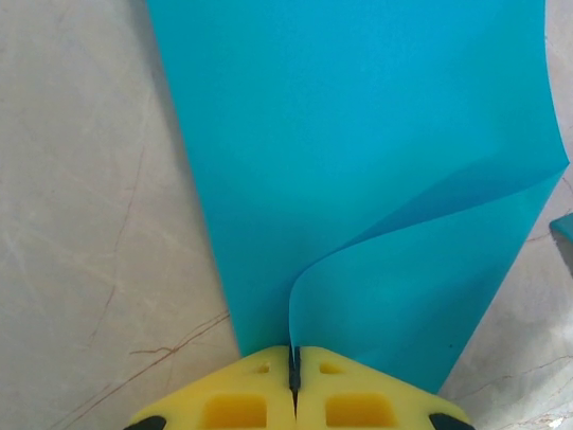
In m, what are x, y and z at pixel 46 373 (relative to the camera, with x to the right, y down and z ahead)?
(-0.040, 0.026, 0.069)

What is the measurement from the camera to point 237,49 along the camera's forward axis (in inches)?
2.75

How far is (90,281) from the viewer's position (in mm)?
69

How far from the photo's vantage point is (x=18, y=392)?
0.224 feet

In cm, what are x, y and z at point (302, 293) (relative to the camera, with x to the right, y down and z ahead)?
(0.3, 1.7, 9.0)

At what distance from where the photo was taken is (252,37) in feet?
0.232

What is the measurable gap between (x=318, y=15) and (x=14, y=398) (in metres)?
0.084

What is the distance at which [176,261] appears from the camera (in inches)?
2.96

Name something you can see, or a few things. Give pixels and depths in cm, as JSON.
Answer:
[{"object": "worktop", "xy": [55, 224], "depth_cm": 6.4}, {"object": "teal paper", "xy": [361, 117], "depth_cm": 8.6}]

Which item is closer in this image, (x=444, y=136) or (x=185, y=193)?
(x=185, y=193)

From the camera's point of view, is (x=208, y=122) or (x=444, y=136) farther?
(x=444, y=136)

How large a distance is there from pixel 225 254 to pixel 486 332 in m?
0.096

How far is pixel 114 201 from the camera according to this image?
0.067 m

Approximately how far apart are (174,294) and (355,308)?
0.143 ft

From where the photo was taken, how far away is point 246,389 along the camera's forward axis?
71 mm

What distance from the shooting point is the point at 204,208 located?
7.5 cm

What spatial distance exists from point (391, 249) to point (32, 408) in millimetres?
78
